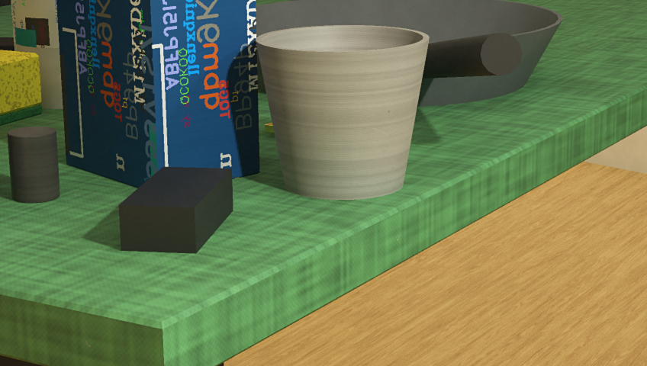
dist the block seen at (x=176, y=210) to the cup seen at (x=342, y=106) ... 0.110 m
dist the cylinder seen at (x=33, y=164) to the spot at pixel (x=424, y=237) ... 0.197 m
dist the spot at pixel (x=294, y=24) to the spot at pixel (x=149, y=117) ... 0.393 m
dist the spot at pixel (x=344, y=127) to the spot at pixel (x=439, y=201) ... 0.071 m
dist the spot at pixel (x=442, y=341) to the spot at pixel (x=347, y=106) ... 2.476 m
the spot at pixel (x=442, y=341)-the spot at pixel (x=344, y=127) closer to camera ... the spot at pixel (x=344, y=127)
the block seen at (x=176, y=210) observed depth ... 0.627 m
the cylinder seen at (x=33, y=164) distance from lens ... 0.710 m
